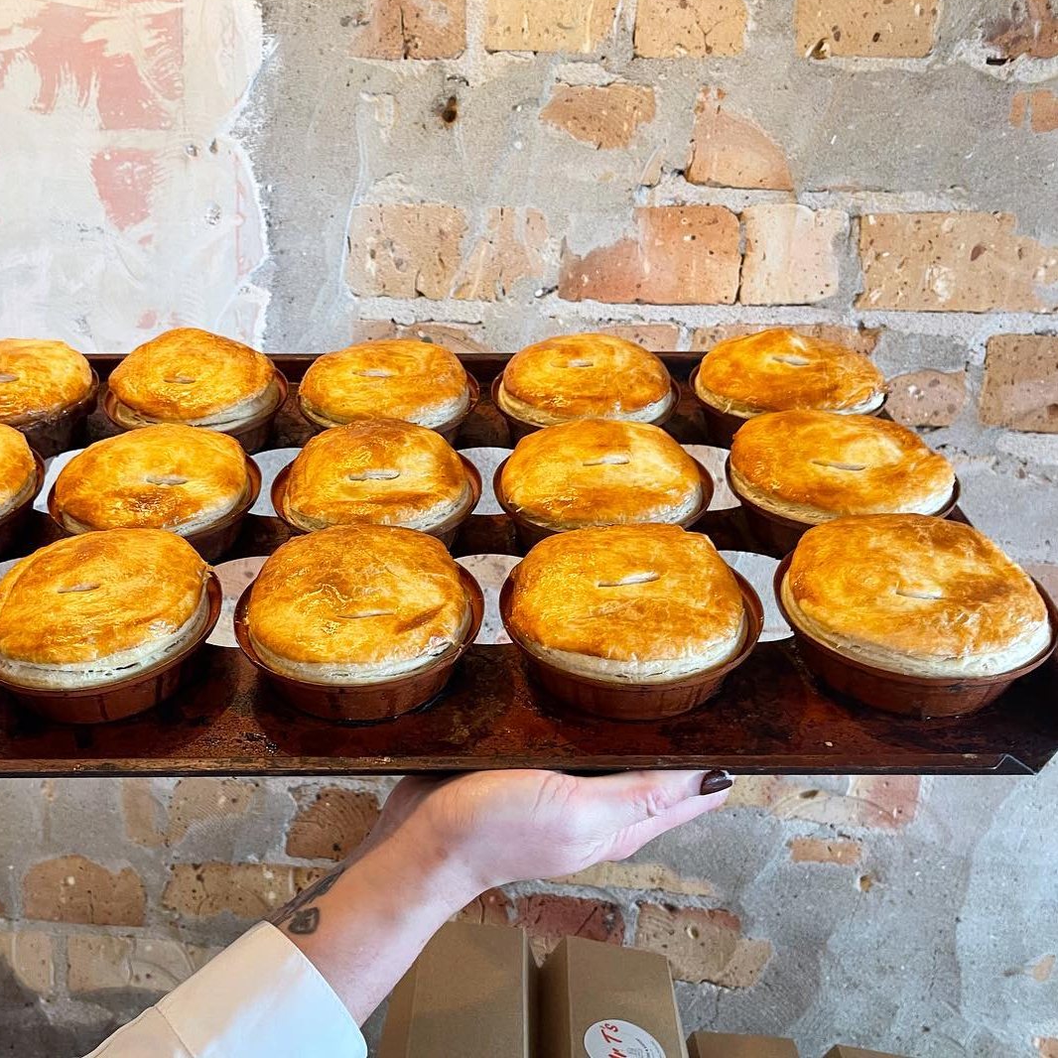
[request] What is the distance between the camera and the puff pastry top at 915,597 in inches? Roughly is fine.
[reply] 27 in from the camera.
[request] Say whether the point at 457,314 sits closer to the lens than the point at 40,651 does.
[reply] no
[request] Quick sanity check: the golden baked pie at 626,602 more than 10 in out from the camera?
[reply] yes
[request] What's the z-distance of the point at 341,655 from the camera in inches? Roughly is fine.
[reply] It's 27 in away.
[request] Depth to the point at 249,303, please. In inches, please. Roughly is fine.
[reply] It's 40 in away.
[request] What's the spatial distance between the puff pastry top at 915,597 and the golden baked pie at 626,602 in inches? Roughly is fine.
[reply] ~5 in
